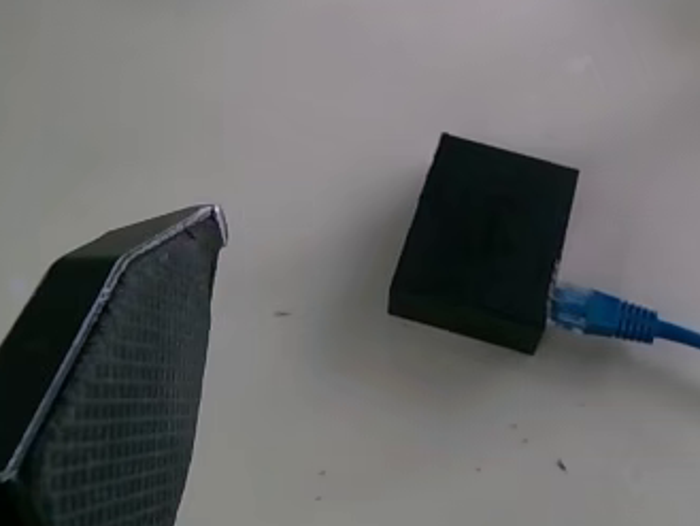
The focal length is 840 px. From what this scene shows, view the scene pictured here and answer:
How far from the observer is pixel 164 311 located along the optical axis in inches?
3.28

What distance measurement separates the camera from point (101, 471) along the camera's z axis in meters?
0.069

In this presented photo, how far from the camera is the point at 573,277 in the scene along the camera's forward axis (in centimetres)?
24.3

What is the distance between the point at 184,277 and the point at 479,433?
0.475 ft

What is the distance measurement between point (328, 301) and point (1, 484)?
0.580 feet

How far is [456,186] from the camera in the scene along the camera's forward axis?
0.240 metres

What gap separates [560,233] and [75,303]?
0.179 metres

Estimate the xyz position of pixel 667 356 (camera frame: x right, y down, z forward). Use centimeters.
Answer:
(8.8, 2.6, 22.7)

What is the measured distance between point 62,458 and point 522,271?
0.580 feet

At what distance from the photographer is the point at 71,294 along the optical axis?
2.91 inches

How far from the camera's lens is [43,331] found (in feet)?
0.232

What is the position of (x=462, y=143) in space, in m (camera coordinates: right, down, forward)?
(0.033, -0.035, 0.246)

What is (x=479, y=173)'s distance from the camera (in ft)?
0.793

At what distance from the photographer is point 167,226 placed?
8.7cm

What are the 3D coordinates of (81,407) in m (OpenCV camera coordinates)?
(-0.020, 0.011, 0.067)

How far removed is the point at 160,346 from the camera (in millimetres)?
83
